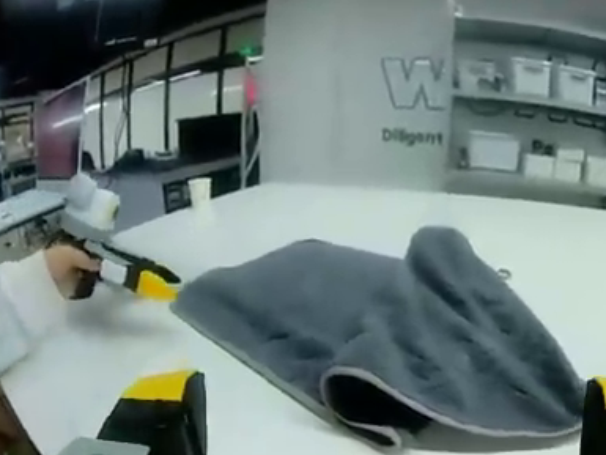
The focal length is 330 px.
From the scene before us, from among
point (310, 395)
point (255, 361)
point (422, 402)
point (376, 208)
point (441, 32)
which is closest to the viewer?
point (422, 402)

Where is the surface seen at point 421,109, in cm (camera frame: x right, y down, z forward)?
(94.0, -99.1, 251.5)

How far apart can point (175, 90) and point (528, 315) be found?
462.3cm

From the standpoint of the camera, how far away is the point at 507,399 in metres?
0.212

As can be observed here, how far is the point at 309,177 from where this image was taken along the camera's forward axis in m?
2.919

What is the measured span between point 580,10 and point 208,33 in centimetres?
404.7

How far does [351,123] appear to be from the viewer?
277.7 cm

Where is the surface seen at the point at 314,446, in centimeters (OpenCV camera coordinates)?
(-0.1, 16.3, 21.3)

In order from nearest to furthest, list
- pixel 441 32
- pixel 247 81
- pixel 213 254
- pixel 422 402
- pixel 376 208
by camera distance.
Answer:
pixel 422 402, pixel 213 254, pixel 376 208, pixel 441 32, pixel 247 81

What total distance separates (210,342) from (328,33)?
2.831 metres

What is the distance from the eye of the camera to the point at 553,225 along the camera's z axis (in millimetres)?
689

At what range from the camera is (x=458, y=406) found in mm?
209

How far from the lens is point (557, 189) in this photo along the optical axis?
2.008 m

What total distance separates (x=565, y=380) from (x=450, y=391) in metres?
0.111

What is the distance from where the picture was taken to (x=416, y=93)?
2.496 metres

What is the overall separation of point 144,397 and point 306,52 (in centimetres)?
300.1

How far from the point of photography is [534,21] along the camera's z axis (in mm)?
1481

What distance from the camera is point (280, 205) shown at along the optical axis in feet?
3.249

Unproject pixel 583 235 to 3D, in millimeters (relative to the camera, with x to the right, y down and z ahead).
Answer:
(669, 19, 598)

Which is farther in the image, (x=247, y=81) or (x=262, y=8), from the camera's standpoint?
(x=262, y=8)

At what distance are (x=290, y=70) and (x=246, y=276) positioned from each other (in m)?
2.671

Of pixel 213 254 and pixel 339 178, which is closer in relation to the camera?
pixel 213 254

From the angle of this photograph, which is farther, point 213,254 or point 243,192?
point 243,192
